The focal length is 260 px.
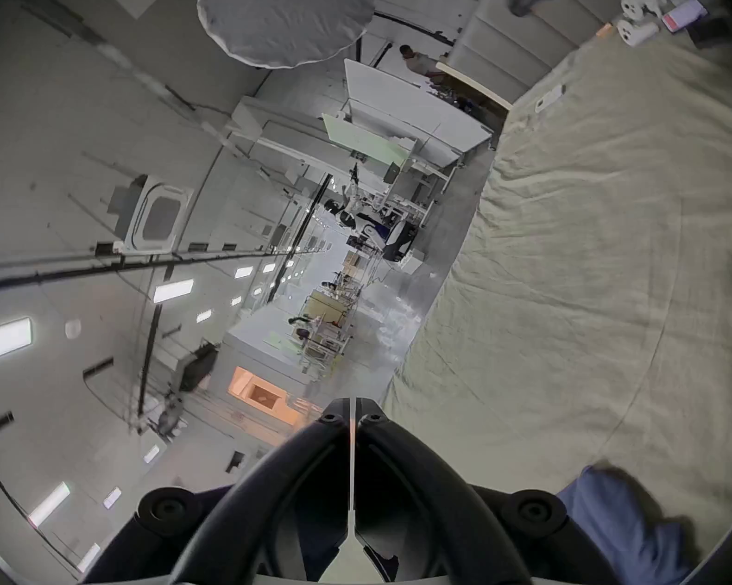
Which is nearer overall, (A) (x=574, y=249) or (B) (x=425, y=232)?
(A) (x=574, y=249)

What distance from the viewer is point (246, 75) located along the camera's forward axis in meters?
4.349

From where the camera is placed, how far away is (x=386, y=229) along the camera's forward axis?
4415 mm

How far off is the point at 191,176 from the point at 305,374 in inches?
225.77

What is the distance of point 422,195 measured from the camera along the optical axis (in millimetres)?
4979

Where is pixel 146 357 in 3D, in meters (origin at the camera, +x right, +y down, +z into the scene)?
(-4.502, 1.381, 4.098)

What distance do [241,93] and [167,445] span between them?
9303 millimetres

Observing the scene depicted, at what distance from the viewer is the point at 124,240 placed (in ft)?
7.002

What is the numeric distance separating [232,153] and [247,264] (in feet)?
11.001

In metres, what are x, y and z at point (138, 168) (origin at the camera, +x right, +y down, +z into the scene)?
(-4.138, -2.268, 3.243)

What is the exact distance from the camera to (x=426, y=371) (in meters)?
0.741

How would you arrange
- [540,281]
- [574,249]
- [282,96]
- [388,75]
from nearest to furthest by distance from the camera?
[574,249], [540,281], [388,75], [282,96]

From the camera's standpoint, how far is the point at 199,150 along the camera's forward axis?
4.517 meters

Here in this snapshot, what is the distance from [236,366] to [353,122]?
6.795 meters

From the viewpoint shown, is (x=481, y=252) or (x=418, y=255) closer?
(x=481, y=252)

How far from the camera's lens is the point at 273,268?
26.196ft

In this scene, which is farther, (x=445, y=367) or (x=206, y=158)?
(x=206, y=158)

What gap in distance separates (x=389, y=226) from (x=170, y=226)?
3.492 metres

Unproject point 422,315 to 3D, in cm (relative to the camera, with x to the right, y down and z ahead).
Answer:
(52.2, 21.8, 240.9)

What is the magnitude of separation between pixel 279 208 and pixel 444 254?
682.2 centimetres

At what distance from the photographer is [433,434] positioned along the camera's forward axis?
539mm

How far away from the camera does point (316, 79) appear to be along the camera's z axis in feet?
18.992

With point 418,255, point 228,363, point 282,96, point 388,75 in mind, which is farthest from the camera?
point 228,363
